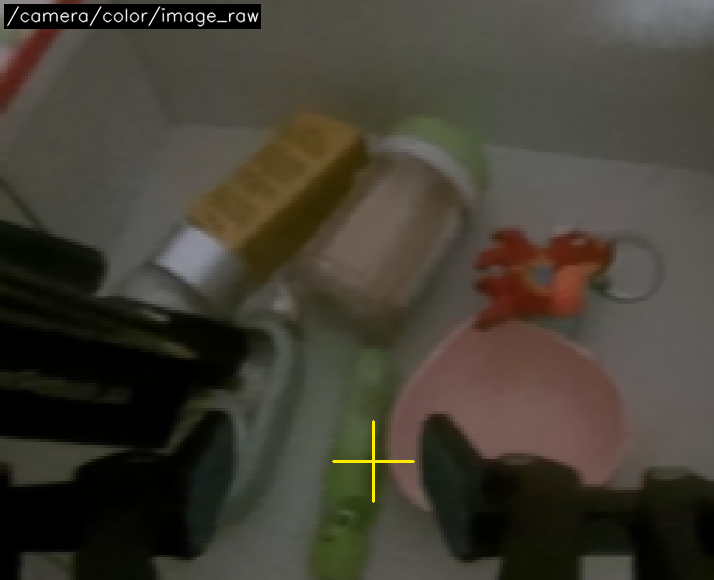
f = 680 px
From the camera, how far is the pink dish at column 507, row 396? Approximately 21.3 cm
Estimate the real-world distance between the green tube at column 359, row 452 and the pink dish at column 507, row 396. Approximately 4.9 cm
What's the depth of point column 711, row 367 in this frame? Approximately 22.1 cm
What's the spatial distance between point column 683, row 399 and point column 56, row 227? Approximately 23.8 cm
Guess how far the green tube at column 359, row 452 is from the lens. Approximately 21.3 cm
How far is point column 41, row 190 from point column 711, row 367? Approximately 25.2 cm
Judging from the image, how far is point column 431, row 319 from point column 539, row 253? Approximately 4.6 cm
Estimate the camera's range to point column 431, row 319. Approximately 24.3 cm
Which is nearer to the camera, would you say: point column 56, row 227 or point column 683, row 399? Point column 683, row 399
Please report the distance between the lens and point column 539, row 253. Approximately 22.0 cm
